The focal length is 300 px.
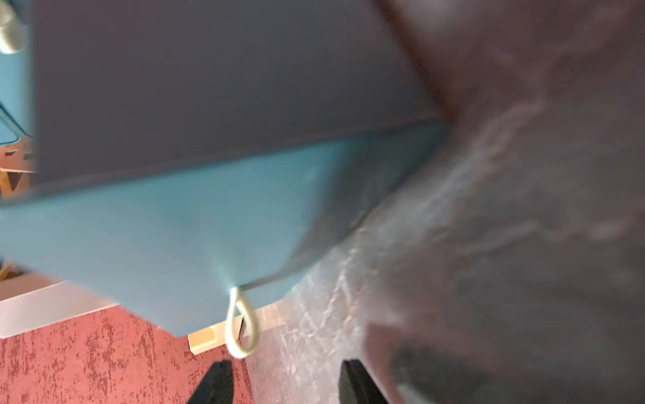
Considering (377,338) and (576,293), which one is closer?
(576,293)

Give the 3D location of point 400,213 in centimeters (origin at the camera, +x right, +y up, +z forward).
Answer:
(1.8, -0.3, 7.4)

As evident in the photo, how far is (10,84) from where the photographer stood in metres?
0.154

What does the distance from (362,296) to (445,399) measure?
3.3 centimetres

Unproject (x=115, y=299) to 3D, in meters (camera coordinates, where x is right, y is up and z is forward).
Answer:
(-0.048, -0.021, 0.063)

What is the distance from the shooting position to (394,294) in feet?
0.271

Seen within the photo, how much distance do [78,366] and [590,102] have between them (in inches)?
31.84

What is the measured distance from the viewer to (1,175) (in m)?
0.204

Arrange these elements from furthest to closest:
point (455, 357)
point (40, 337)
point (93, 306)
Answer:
point (40, 337), point (93, 306), point (455, 357)

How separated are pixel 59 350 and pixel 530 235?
0.815 meters

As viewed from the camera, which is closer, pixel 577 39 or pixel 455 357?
pixel 577 39

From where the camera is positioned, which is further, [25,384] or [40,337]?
[40,337]

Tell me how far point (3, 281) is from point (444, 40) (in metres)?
0.465

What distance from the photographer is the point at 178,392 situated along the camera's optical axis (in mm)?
591

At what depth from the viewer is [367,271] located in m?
0.093

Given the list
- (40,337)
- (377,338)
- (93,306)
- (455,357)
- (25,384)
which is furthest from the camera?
(40,337)

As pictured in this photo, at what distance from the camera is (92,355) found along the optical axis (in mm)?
567

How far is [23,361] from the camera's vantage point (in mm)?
524

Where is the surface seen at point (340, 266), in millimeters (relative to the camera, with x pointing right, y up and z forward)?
(6, -21, 109)

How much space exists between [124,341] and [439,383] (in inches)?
28.97

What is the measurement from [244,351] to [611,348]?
99 millimetres

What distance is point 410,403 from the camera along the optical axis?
0.085 metres

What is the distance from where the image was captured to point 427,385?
0.253ft
